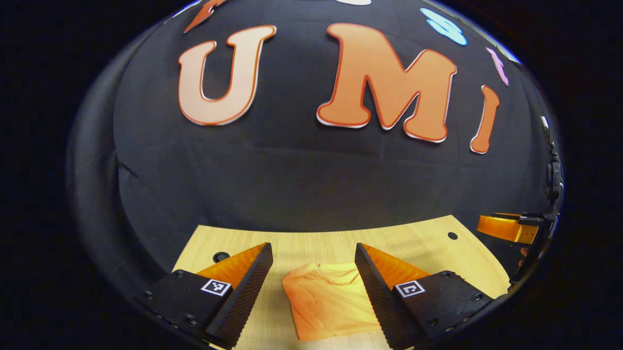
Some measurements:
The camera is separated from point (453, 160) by 413mm.
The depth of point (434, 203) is 519mm.
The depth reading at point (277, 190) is 424mm.
